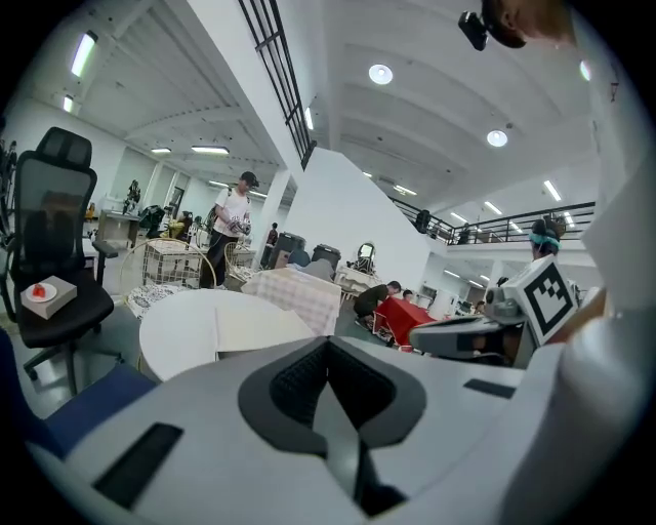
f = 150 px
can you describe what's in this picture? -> a wide-angle view past a gripper into a big white room with an office chair, a round white table, cloth-covered tables and several people working.
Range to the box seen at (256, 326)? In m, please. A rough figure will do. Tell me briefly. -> Approximately 0.3 metres.
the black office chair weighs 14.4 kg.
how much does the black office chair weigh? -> the black office chair weighs 14.4 kg.
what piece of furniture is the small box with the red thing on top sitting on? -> the black office chair
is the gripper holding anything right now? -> no, there's nothing between its jaws.
